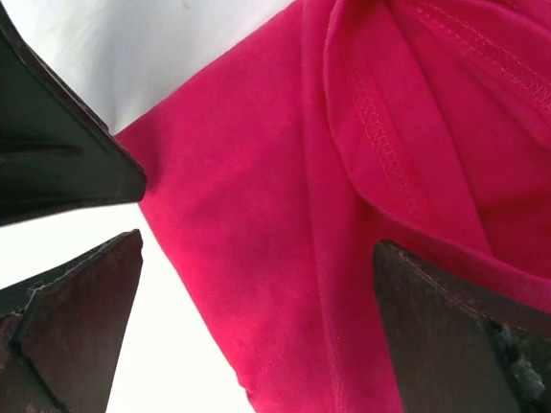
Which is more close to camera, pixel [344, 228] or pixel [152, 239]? pixel [344, 228]
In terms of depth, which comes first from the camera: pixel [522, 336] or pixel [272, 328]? pixel [522, 336]
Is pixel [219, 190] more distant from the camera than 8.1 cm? yes
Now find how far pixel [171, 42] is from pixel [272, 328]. 14.1 cm
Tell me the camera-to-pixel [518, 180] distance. 13.9 cm
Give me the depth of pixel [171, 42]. 19.7 cm
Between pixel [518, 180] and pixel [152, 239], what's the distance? 16.4 cm
